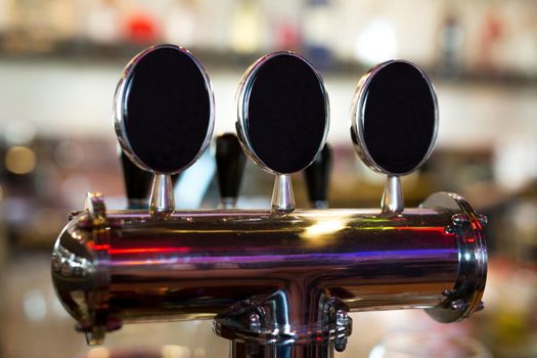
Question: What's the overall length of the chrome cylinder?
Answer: 0.380 metres

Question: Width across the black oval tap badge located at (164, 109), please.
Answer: 0.085 metres

